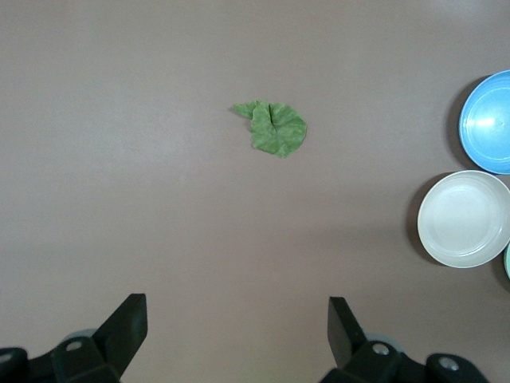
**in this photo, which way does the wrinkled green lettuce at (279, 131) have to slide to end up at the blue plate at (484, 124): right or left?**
right

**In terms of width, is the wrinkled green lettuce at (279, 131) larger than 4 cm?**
yep

